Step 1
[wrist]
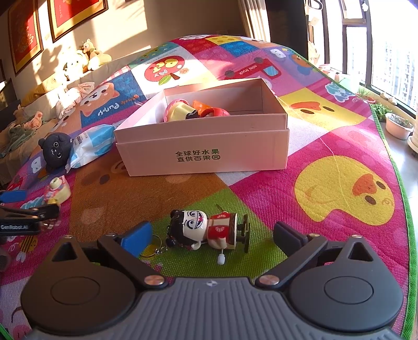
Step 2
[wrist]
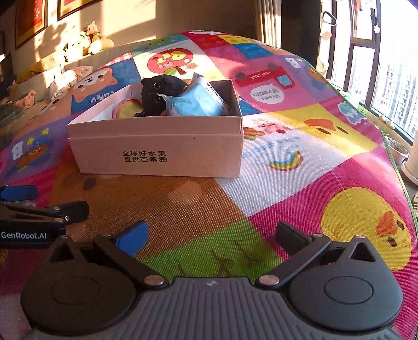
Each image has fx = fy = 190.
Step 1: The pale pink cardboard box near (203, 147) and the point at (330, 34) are 3.761 metres apart.
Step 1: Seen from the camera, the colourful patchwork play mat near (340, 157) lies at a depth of 0.214 metres.
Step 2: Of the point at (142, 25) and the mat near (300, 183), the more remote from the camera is the point at (142, 25).
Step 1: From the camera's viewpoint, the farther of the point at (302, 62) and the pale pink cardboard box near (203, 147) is the point at (302, 62).
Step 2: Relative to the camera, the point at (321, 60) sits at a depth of 1.082 metres.
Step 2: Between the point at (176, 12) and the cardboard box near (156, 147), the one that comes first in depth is the cardboard box near (156, 147).
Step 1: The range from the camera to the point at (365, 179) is 0.178 metres.
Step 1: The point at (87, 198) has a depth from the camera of 0.224 metres.
